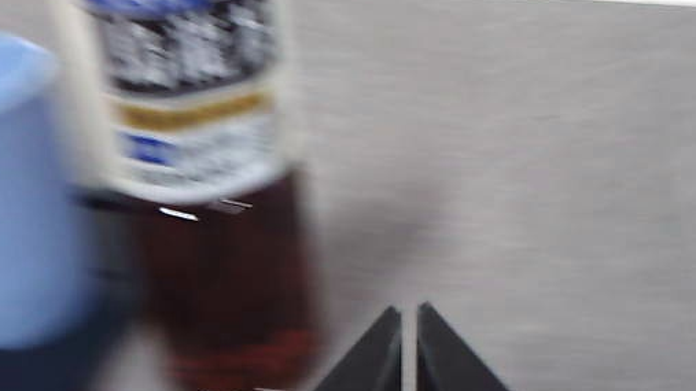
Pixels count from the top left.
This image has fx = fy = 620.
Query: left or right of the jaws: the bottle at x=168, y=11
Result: Left
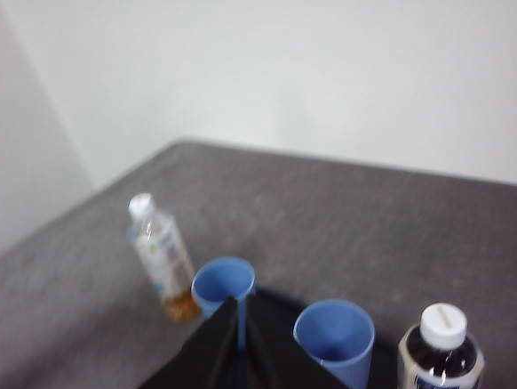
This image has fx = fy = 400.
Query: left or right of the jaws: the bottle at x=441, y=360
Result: Right
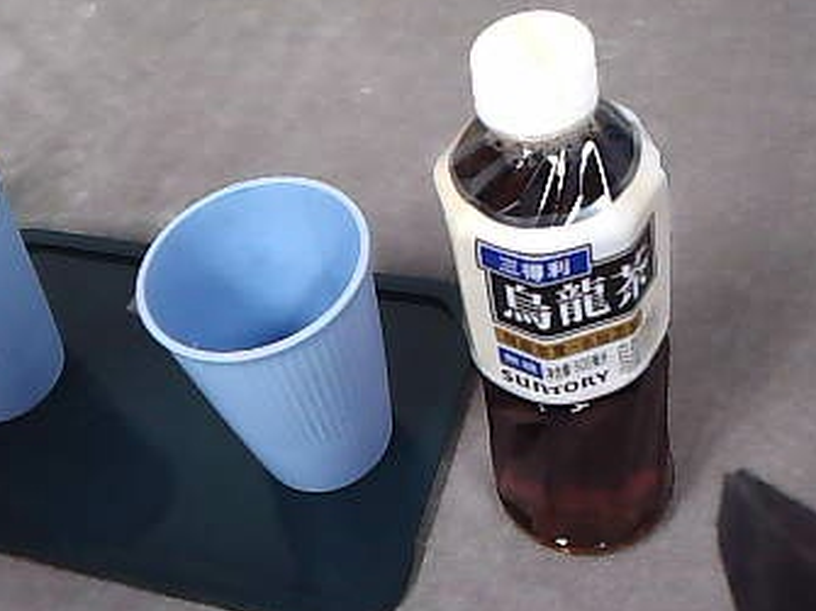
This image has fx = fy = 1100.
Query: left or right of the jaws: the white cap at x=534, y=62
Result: Right
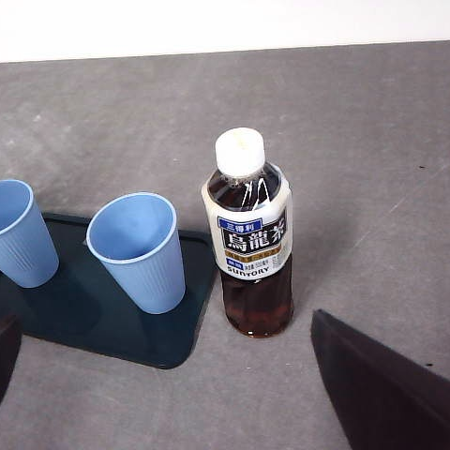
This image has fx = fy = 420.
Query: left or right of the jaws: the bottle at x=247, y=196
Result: Right
